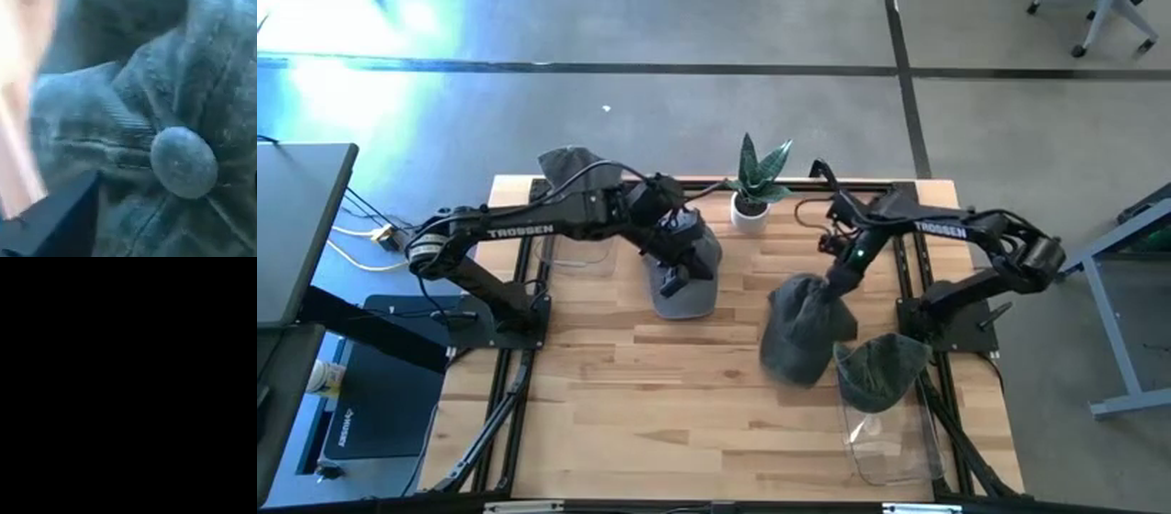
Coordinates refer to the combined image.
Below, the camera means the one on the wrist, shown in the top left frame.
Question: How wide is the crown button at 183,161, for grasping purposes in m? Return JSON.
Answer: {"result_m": 0.02}

